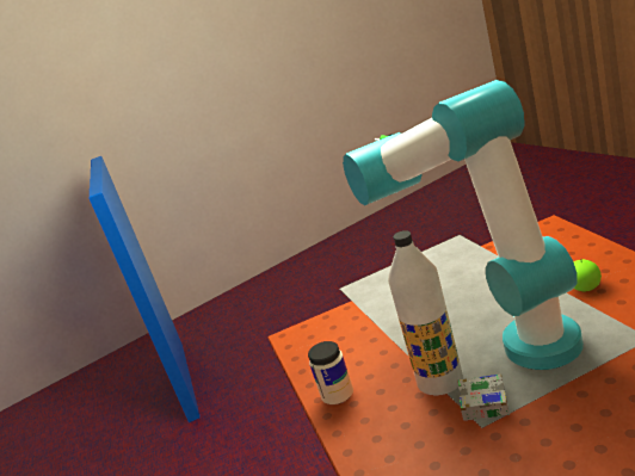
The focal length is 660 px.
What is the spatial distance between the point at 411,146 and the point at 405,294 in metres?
0.269

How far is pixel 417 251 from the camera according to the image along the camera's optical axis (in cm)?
114.1

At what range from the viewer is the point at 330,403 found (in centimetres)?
127.8

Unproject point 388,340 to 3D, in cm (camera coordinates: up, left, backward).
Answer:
(-21.9, -15.2, -142.4)

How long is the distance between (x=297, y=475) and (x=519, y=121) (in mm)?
1672

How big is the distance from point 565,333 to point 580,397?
139mm

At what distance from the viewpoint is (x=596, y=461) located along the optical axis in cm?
99.8

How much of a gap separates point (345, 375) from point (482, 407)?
0.871ft

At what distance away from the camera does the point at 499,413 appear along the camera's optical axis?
44.48 inches

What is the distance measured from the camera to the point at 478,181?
1151mm

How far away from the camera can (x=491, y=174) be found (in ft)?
3.704

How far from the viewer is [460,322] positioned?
1407 mm

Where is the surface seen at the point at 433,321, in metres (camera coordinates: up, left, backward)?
(-0.145, -0.203, -1.161)

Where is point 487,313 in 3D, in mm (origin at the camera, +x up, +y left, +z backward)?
(-158, -360, -1410)

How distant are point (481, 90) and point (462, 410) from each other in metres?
0.547

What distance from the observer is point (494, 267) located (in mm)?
1183

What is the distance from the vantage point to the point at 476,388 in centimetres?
116.8
